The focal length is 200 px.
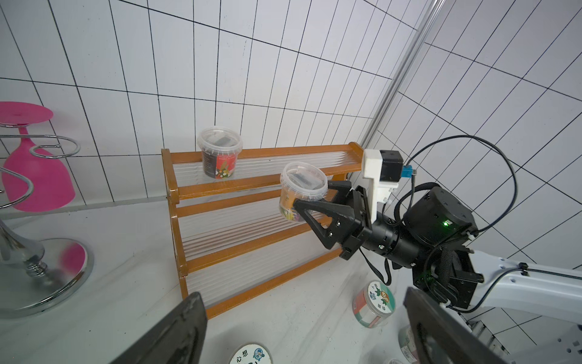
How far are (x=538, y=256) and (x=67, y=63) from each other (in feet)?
3.706

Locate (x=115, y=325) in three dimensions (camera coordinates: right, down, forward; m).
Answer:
(-0.358, 0.255, 0.393)

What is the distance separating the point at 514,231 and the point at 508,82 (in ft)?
1.301

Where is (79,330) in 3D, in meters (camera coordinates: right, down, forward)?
(-0.404, 0.251, 0.373)

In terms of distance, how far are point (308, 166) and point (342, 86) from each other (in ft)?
1.787

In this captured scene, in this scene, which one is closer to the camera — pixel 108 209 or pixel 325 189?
pixel 325 189

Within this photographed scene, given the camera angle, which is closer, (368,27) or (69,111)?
(69,111)

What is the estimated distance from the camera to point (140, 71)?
0.410m

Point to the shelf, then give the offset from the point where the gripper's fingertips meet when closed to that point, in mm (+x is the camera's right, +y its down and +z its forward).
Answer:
(226, 184), offset (-127, -47, 252)

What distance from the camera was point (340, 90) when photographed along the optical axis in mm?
746

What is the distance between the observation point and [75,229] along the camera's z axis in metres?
0.487

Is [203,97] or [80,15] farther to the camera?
[203,97]

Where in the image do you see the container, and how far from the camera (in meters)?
(303, 185), 0.279 meters

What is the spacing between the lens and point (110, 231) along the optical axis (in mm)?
507

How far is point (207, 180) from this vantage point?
0.345 m

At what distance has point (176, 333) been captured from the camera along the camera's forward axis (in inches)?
3.00

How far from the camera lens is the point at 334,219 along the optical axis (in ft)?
0.859

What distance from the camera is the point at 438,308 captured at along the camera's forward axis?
7.8 cm

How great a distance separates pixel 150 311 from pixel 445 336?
0.544 metres
